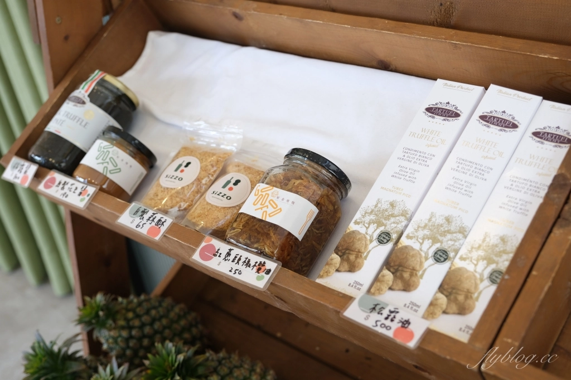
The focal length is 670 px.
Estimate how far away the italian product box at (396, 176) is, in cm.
66.5
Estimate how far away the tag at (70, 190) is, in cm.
89.1
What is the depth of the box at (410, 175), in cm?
66.5
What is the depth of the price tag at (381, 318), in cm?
59.2
